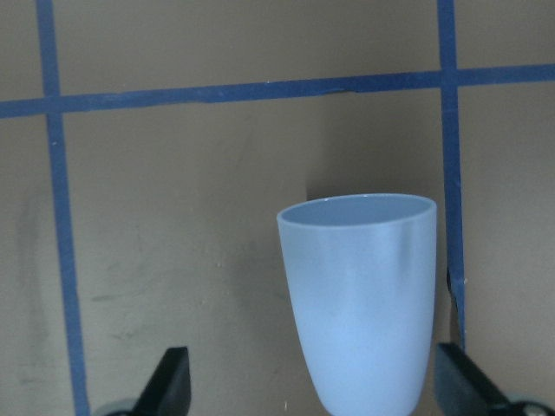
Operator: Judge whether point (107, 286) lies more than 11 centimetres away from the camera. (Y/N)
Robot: Y
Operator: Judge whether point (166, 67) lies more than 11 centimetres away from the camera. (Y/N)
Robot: Y
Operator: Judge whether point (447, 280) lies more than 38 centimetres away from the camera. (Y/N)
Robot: N
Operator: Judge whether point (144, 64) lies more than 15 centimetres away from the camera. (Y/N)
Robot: Y
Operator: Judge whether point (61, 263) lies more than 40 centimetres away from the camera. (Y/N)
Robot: N
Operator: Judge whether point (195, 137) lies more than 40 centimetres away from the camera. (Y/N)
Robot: N
